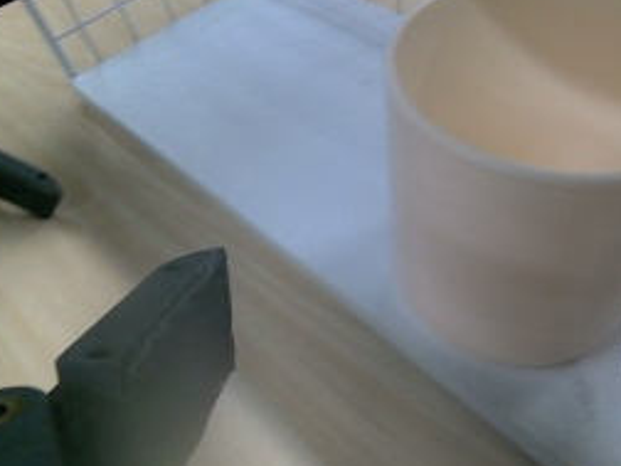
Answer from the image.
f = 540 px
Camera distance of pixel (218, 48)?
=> Somewhere near 31.2cm.
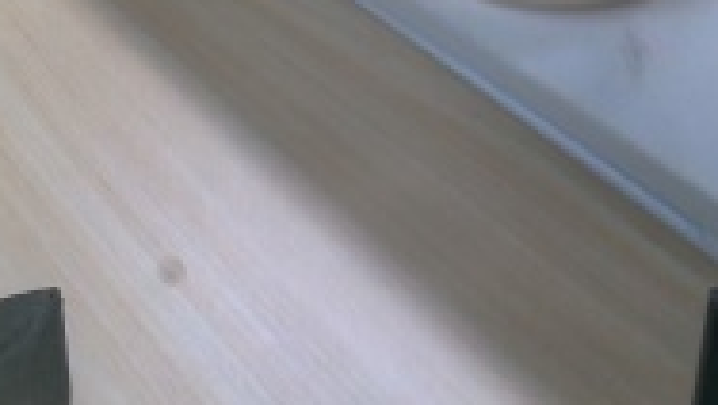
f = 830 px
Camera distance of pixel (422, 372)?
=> Somewhere near 16.3cm.
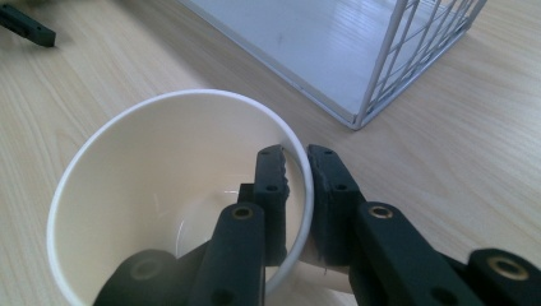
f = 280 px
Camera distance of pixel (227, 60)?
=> Somewhere near 24.9cm.
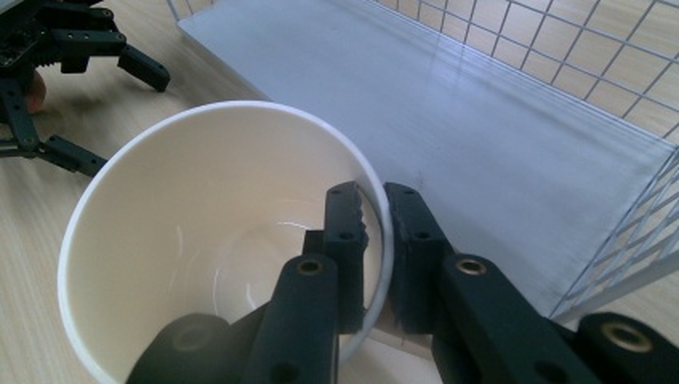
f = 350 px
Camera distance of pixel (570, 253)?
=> Somewhere near 18.4cm.
